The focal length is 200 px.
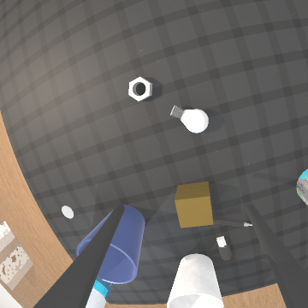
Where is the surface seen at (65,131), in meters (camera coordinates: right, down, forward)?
(-0.134, -0.033, 0.289)

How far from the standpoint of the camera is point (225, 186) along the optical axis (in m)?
0.262

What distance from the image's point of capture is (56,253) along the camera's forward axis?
1.834 m

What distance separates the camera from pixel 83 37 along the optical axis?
0.243 meters

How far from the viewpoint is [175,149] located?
0.857ft

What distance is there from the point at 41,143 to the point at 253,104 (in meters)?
0.320

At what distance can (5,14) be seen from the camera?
0.836 feet

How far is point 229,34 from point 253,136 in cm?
13.2

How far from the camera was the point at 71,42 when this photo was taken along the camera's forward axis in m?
0.248

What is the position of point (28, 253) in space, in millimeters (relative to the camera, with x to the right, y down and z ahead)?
(-1576, 1168, 1993)

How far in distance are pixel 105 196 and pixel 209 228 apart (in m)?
0.165

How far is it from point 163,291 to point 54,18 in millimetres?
523

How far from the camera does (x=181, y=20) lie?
0.695ft

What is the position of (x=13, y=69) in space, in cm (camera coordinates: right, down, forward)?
(-25.1, -14.2, 28.0)

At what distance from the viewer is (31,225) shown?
179.1cm

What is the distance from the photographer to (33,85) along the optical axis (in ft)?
0.918
